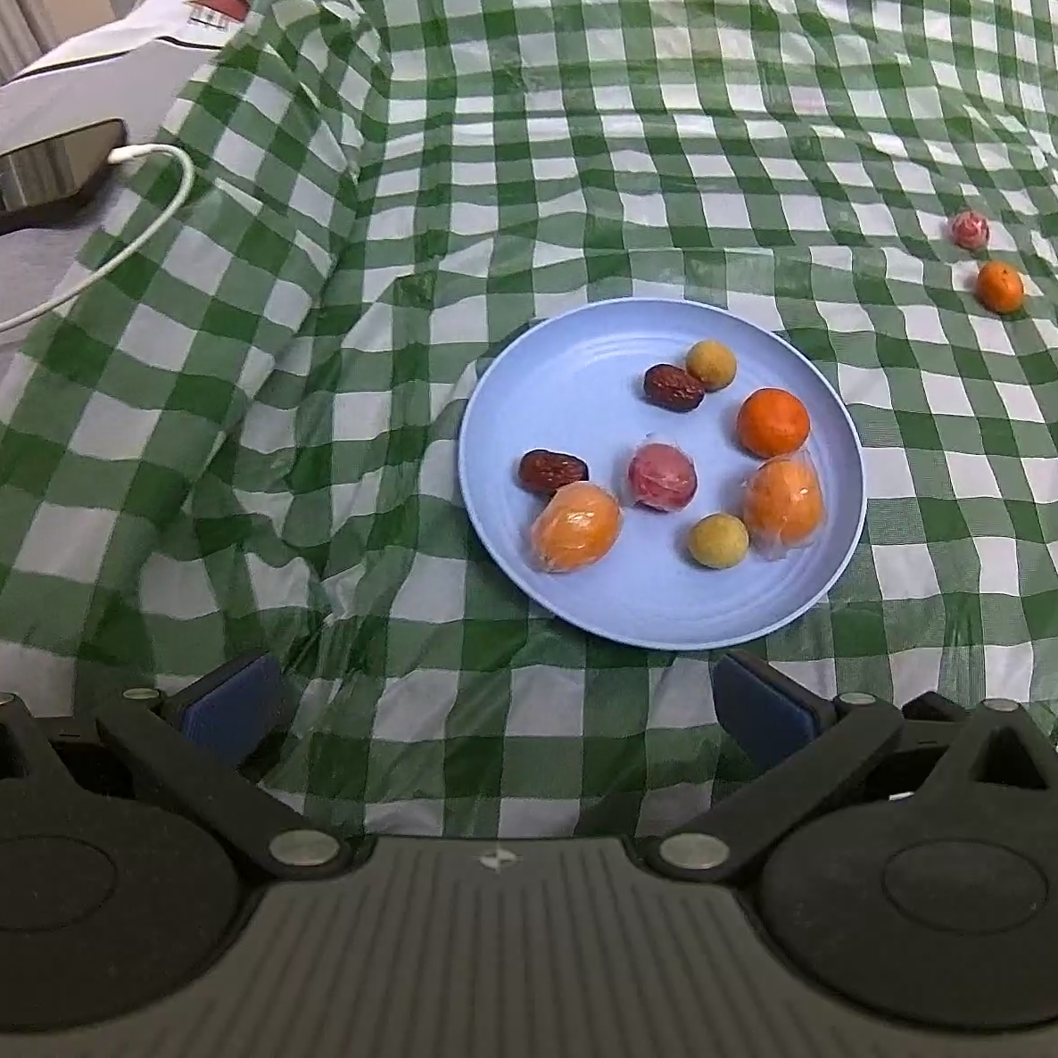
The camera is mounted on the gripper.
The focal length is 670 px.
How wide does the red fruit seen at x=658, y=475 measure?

32 mm

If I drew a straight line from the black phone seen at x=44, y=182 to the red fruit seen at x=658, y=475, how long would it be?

339 mm

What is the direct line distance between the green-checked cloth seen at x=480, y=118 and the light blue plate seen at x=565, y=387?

312 mm

